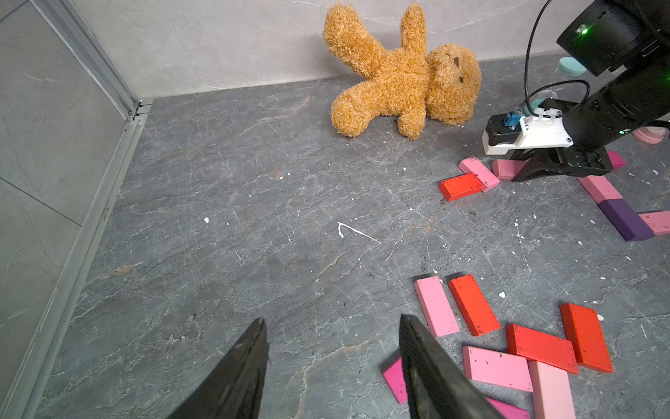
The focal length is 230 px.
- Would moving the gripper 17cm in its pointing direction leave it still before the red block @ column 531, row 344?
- no
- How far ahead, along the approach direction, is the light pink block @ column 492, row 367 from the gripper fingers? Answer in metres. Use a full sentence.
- The forward offset of the light pink block @ column 492, row 367 from the gripper's fingertips along the gripper's pointing direction is 0.078m.
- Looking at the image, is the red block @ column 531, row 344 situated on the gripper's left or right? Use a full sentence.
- Measured against the claw, the red block @ column 531, row 344 lies right.
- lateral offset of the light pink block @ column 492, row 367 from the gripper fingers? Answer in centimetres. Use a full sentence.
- The arm's lateral step to align the jaws with the light pink block @ column 492, row 367 is 16.0cm right.
